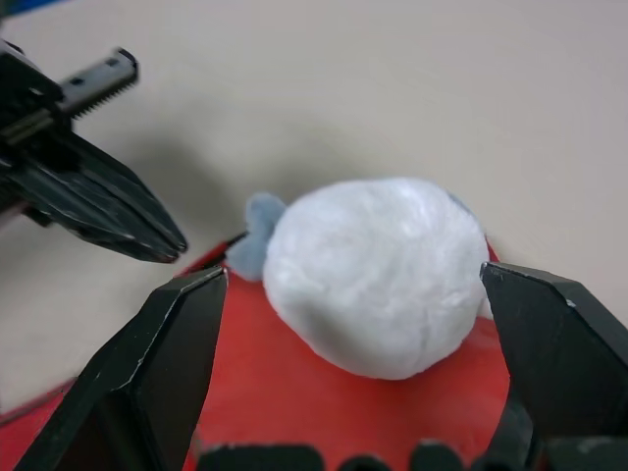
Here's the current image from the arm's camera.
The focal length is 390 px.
1. How far from the camera would you say the surface at (400, 330) is? (Unit: cm) No need to be exact. Answer in a sentence.
The camera sees the surface at (400, 330) at a depth of 12 centimeters.
2. Give the depth of the surface at (603, 422) relative to the camera. (Unit: cm) No need to be exact. Answer in a sentence.
The camera sees the surface at (603, 422) at a depth of 6 centimeters.
3. What's the camera's distance to the surface at (269, 256)? (Unit: cm) No need to be exact. Answer in a sentence.
Relative to the camera, the surface at (269, 256) sits at a depth of 14 centimeters.
